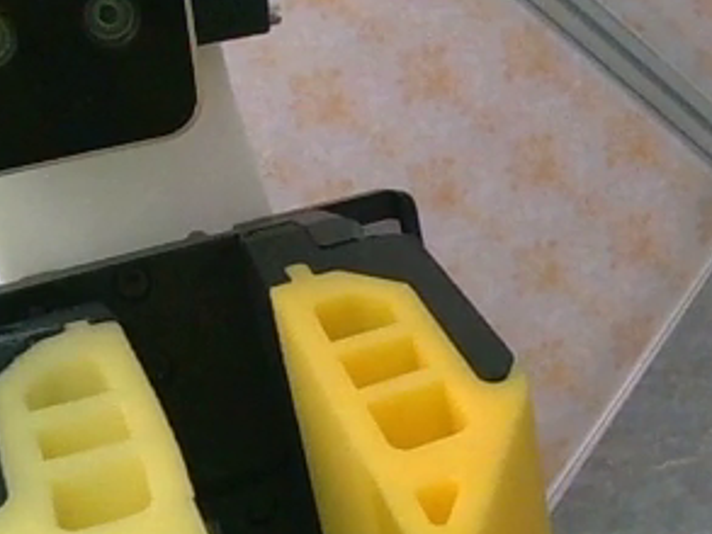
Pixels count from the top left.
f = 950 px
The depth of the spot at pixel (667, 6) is 29.0 inches.
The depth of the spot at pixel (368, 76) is 31.5 inches.
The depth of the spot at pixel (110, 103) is 6.1 inches.
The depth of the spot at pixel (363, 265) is 5.9 inches.
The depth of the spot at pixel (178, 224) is 6.7 inches.
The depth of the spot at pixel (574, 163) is 33.4 inches.
